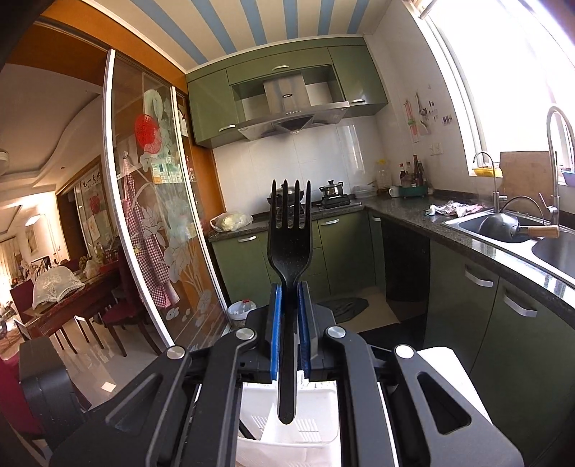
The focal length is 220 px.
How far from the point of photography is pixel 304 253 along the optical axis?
12.4cm

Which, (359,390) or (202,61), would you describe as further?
(202,61)

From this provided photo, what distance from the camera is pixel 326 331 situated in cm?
7.5

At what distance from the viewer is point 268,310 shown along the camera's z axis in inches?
3.72

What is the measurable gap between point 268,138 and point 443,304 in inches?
79.03

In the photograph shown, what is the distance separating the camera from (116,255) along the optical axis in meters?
1.69

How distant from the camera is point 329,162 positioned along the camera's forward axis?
81.51 inches

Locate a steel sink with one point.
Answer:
(475, 225)

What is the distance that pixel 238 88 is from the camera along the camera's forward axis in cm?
167.5

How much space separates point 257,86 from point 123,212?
5.440 ft

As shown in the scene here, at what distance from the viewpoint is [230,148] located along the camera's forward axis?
2.09 metres

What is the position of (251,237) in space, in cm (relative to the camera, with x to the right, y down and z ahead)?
(-26.1, 0.7, 171.3)

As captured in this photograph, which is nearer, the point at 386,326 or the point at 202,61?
the point at 386,326

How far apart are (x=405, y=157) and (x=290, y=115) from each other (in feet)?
3.45

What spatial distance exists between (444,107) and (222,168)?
2.05 meters

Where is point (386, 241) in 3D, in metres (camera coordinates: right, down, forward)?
(0.634, 0.026, 1.282)

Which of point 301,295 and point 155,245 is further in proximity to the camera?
point 155,245

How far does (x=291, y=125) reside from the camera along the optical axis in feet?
5.79
